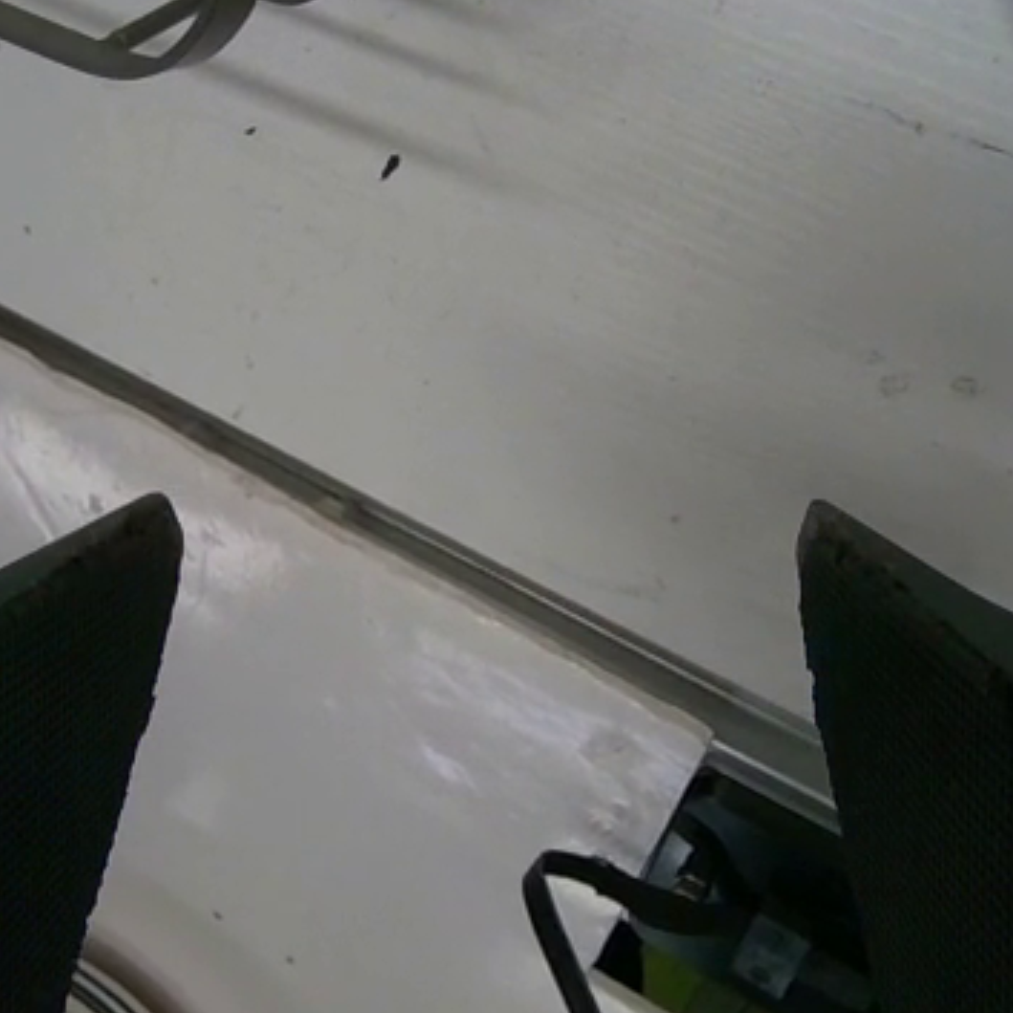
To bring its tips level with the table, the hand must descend 12.9 centimeters.
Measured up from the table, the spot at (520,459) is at 0.0 centimeters.
